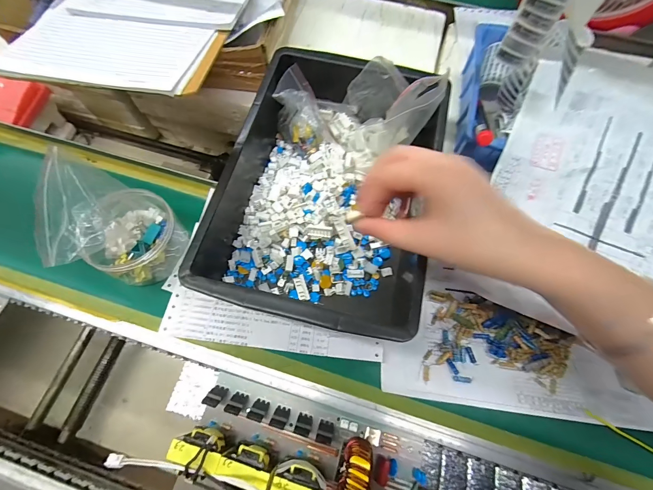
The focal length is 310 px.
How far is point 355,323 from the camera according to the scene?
24.9cm

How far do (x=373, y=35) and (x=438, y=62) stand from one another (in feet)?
0.36

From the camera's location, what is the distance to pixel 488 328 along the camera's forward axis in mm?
354

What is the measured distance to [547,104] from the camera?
32.9cm

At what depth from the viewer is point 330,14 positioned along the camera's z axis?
1.647 ft

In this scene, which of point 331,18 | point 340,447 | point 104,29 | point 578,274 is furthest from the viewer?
point 331,18

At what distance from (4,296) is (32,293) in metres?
0.04

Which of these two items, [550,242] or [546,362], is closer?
[550,242]

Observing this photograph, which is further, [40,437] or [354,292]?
[40,437]

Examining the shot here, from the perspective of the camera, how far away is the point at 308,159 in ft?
1.25

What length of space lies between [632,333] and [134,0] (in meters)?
0.60

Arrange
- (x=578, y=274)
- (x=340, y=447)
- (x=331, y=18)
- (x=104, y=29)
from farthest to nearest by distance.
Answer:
(x=331, y=18) > (x=104, y=29) > (x=340, y=447) > (x=578, y=274)

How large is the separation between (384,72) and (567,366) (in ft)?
1.22

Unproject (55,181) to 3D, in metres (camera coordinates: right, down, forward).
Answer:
(-0.245, -0.057, 0.282)

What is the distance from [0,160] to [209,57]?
1.117 ft

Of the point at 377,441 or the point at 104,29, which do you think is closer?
the point at 377,441

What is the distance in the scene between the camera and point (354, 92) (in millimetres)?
359

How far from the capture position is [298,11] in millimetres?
498

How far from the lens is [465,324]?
348mm

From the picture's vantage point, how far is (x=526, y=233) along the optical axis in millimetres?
180

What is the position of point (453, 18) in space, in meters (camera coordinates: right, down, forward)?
(0.201, -0.359, 0.496)

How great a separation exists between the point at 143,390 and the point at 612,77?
2.219 ft

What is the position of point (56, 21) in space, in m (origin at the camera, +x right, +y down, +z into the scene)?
(-0.322, -0.266, 0.373)
